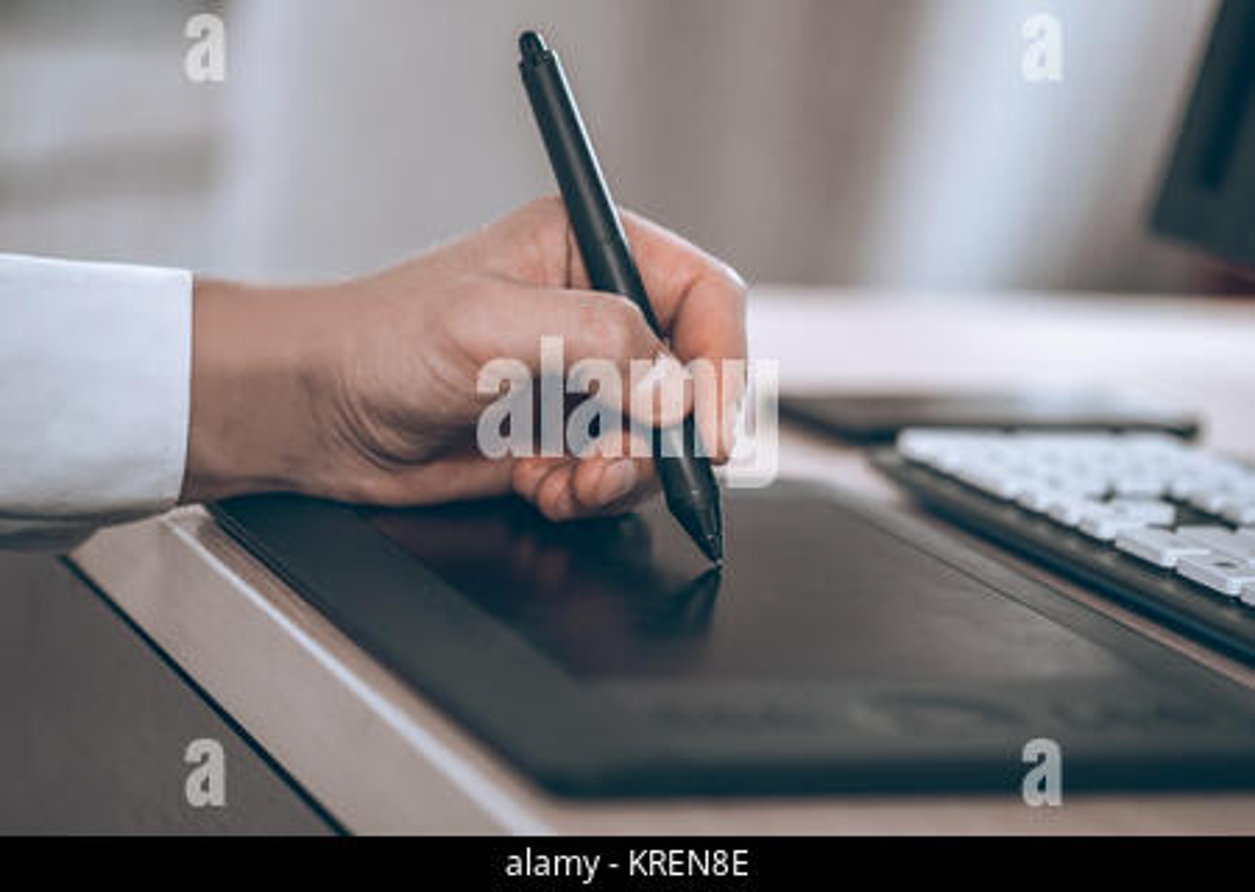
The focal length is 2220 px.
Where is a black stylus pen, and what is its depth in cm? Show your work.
Location: (614, 277)
Edge pixels: (525, 32), (720, 561)
Apparent span = √((720 - 525)² + (561 - 32)²) = 564 px
Real span ≈ 14.5 cm
Depth = focal length · real span / apparent span = 2220 · 14.5 / 564 = 57.1 cm
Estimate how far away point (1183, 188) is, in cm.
77.9
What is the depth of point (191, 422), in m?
0.556
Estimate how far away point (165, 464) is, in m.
0.550
